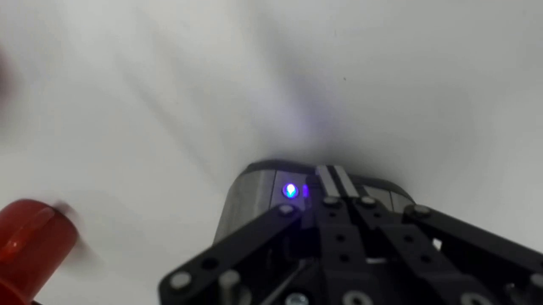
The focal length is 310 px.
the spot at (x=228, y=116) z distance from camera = 23.2 cm
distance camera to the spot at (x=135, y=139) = 25.9 cm
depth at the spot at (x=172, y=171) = 27.4 cm
